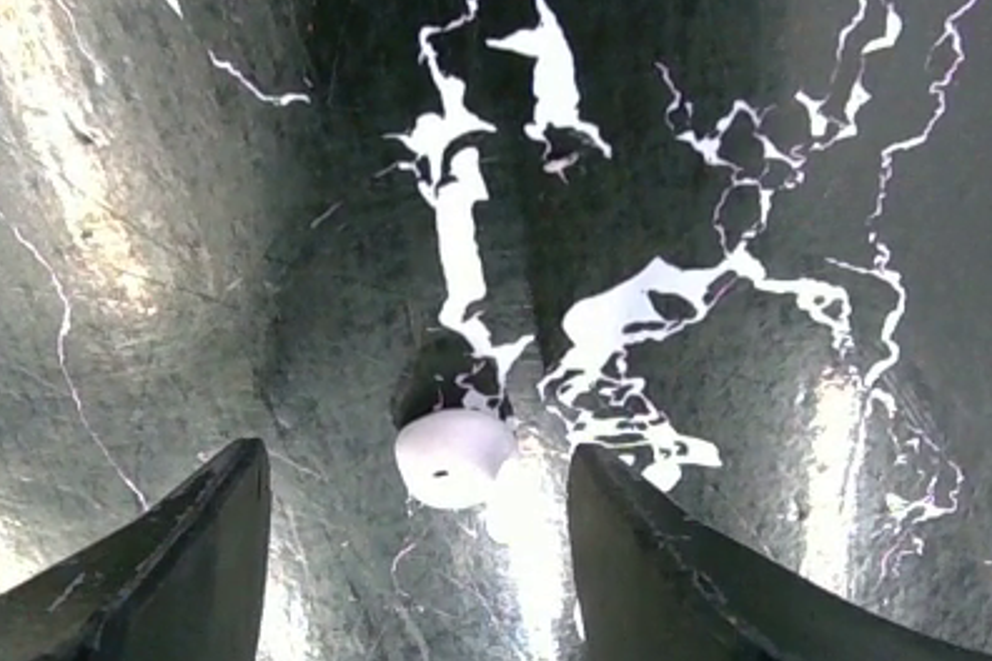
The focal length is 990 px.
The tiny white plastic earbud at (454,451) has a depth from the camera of 15 centimeters.
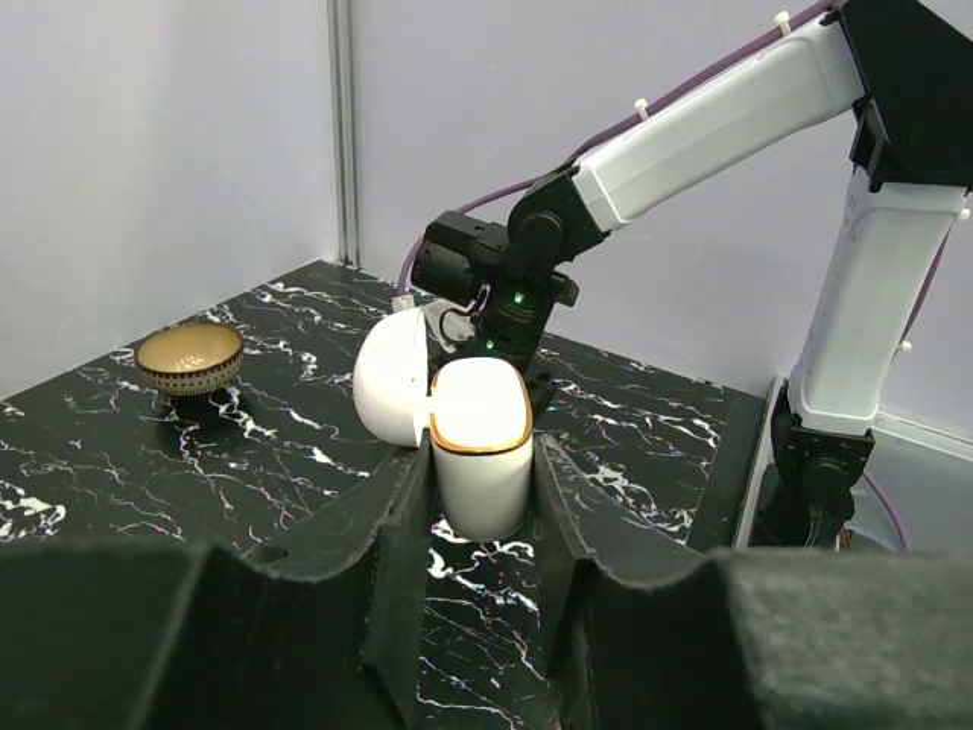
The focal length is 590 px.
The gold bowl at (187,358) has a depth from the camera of 67 centimeters.
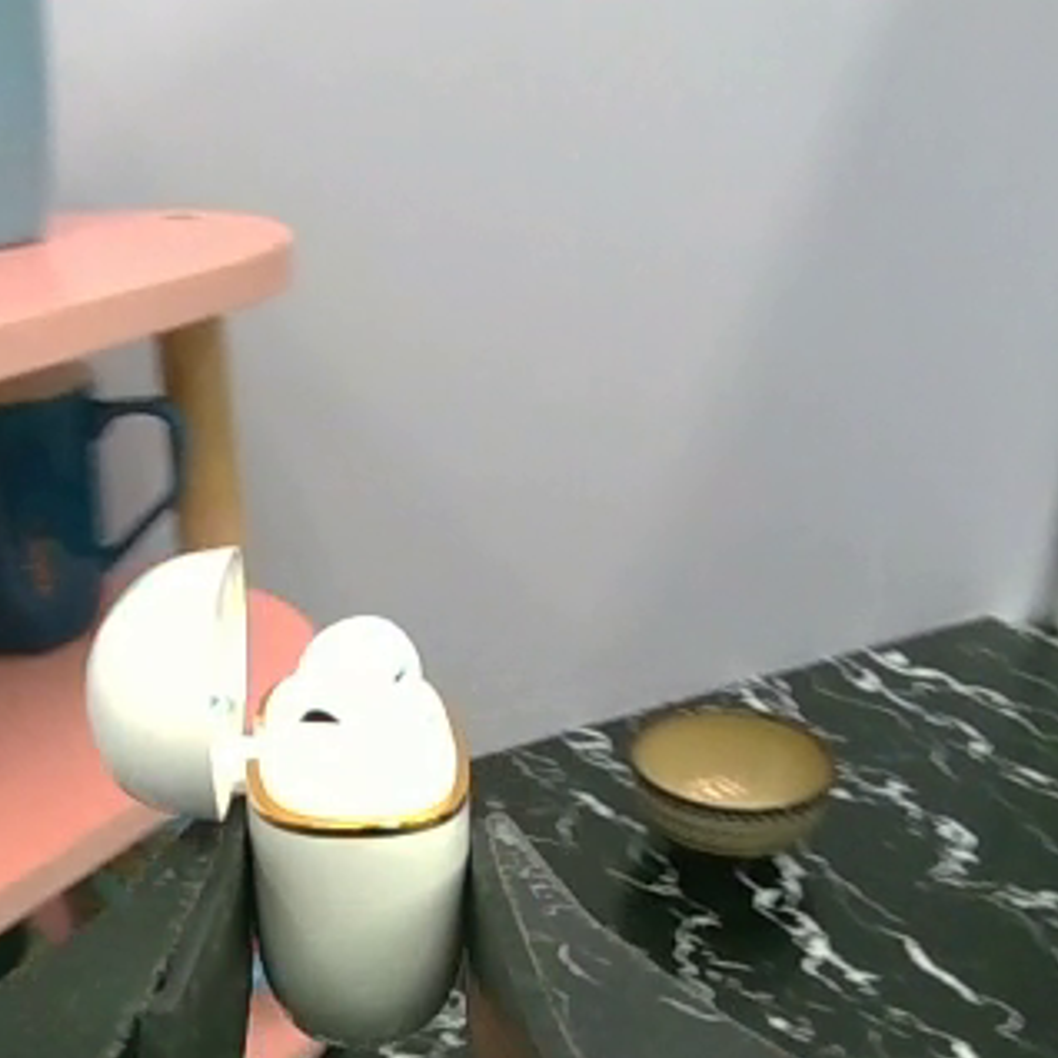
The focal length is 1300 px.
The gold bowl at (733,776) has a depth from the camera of 74 centimeters.
